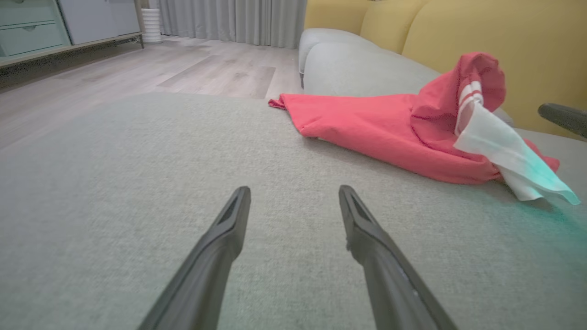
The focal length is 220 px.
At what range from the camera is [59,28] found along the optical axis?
1.418 m

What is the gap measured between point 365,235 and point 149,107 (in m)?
0.379

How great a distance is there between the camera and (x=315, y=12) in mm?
2334

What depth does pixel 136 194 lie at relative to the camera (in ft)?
0.613

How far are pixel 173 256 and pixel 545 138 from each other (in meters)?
0.603

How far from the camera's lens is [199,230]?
0.165 m

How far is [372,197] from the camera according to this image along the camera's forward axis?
204 mm

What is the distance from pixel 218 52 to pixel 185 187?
2.832 metres

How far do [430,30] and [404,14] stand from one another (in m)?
0.413

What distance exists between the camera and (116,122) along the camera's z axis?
0.294 m

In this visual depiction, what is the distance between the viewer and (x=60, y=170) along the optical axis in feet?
0.677

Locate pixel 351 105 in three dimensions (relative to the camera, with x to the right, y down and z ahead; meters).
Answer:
(0.082, -0.098, 0.314)

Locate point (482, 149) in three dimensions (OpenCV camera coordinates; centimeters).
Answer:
(17.7, -2.4, 20.5)

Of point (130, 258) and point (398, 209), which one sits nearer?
point (130, 258)

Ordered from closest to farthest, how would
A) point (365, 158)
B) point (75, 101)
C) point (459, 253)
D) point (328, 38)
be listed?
point (459, 253)
point (365, 158)
point (75, 101)
point (328, 38)

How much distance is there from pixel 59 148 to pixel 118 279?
0.206m

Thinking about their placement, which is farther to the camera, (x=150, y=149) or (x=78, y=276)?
(x=150, y=149)

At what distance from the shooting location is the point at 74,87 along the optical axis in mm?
1314

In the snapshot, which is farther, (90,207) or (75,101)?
(75,101)

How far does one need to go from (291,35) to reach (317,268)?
3.646m

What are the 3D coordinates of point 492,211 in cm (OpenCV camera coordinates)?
(18.5, 3.4, 20.3)

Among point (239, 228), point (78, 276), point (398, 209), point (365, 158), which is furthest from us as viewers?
point (365, 158)

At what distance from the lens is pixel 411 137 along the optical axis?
0.247m
